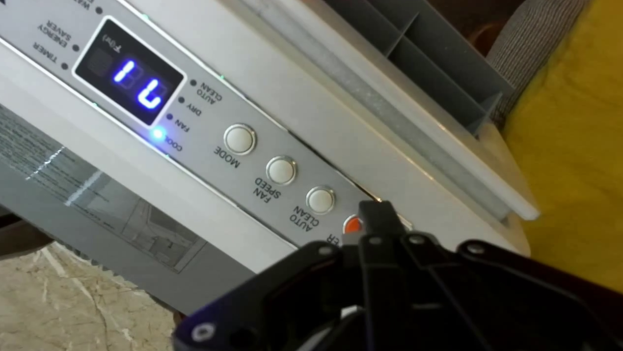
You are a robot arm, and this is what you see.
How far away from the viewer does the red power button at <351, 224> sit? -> Close to 19.0 cm.
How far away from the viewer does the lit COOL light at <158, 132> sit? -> Close to 17.3 cm.
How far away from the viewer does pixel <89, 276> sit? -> Close to 56.3 cm.
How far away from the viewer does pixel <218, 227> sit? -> Close to 18.7 cm.
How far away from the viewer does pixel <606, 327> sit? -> Close to 8.8 cm.
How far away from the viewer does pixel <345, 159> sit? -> Close to 18.2 cm.
